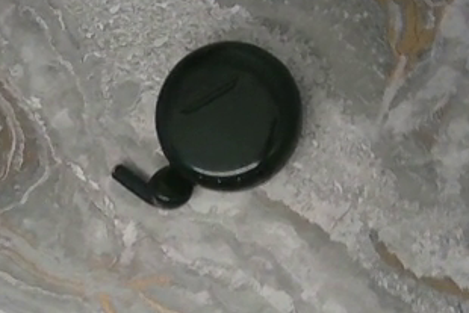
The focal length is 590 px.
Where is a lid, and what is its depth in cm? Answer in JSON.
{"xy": [229, 103], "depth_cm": 18.8}
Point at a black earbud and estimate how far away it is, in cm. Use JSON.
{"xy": [168, 189], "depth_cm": 20.6}
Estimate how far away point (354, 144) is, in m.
0.193
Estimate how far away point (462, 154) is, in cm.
18.2
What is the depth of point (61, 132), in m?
0.231
